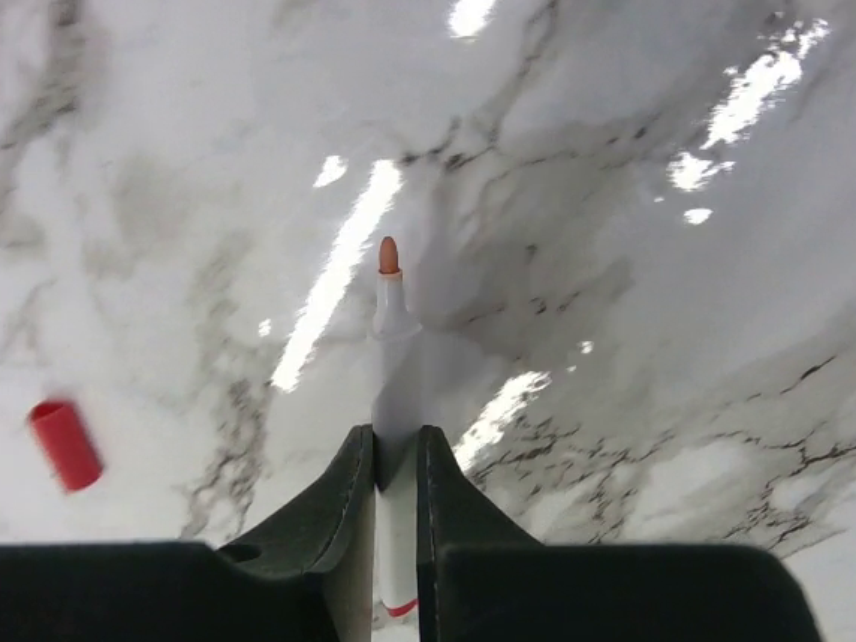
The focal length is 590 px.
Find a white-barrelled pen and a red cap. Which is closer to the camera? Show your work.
White-barrelled pen: at (398, 404), depth ≈ 16.1 cm
Red cap: at (56, 422), depth ≈ 18.8 cm
Comparison: 16.1 < 18.8
Closer: white-barrelled pen
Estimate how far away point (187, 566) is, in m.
0.037
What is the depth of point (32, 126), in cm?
14.5
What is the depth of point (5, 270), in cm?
16.9
